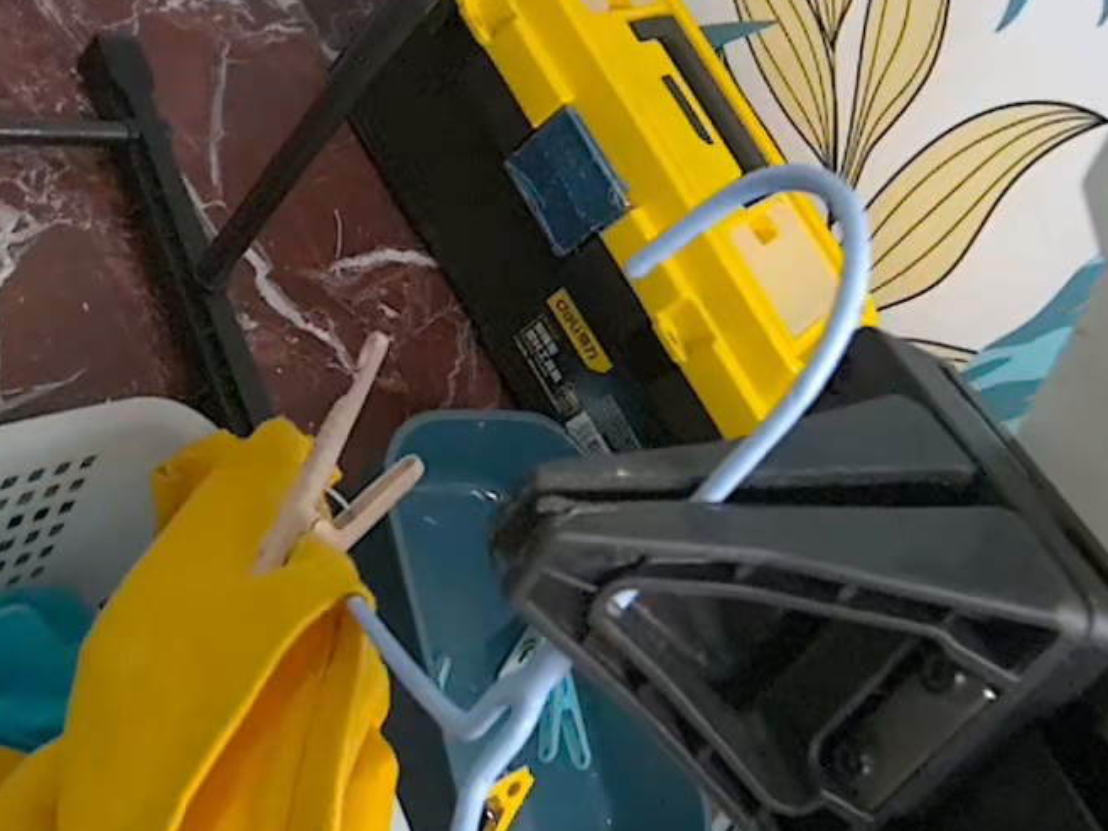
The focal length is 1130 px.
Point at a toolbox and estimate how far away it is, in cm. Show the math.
Position in the image: (560, 120)
Opposite edges: (449, 278), (738, 90)
Apparent size = √((738 - 449)² + (278 - 90)²) = 345 px
Physical size ≈ 21.5 cm
Depth = focal length · physical size / apparent size = 1130 · 21.5 / 345 = 70.4 cm
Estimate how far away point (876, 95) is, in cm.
75.1
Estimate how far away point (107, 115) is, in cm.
62.4
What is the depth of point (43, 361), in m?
0.540
